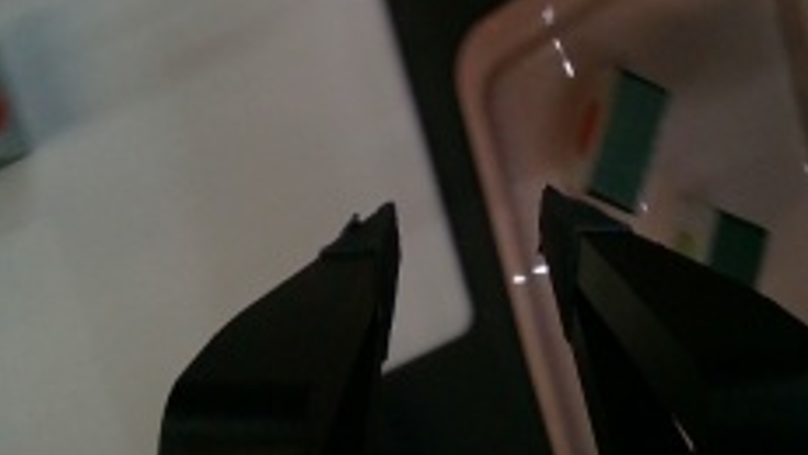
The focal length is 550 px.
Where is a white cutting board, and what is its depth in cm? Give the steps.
Location: (190, 22)
Edges: (33, 138), (417, 138)
Span in the image = 417 − 33 = 384 px
True span ≈ 16.0 cm
Depth = focal length × true span / span in the image = 550 × 16.0 / 384 = 22.9 cm
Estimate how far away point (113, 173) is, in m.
0.228
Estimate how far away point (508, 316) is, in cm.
23.7
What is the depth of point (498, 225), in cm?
22.6
